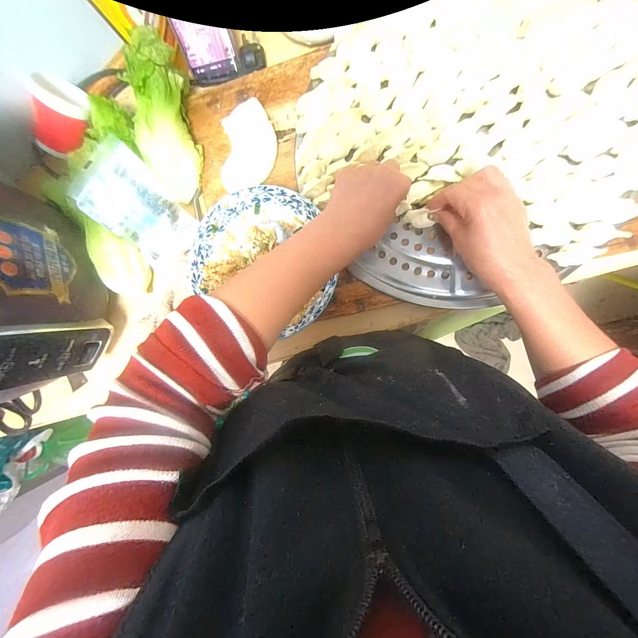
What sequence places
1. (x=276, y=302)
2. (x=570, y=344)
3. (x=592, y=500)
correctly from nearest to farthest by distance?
(x=592, y=500)
(x=276, y=302)
(x=570, y=344)

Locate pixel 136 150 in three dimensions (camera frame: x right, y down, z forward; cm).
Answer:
(-25.5, -23.5, 40.5)

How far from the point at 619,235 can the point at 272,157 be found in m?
0.437

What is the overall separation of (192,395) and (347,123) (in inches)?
14.87

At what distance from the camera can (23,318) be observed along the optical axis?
323 mm

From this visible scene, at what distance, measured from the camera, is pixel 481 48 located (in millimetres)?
354

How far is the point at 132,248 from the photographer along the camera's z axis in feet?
1.409

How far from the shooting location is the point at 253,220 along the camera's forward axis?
1.329 ft

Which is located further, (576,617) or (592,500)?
(592,500)

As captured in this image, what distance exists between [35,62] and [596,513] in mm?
722

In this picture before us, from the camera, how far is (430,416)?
18.0 centimetres

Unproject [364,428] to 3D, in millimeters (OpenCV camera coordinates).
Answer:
(26, 61, 163)

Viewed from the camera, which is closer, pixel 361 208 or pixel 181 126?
pixel 361 208

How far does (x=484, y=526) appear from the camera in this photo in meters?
0.135

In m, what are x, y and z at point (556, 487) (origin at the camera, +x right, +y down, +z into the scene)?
(0.118, 0.083, 0.144)

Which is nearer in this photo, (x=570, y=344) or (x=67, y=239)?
(x=570, y=344)

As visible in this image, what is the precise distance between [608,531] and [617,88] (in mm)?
468

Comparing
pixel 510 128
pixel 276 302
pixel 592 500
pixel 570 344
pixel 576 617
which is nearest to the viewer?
pixel 576 617

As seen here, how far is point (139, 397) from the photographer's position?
188mm

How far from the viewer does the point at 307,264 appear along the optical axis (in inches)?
10.17

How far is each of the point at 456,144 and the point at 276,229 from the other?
25.2cm

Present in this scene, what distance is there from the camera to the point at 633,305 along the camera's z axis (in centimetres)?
120.3

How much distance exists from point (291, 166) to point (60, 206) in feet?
1.140
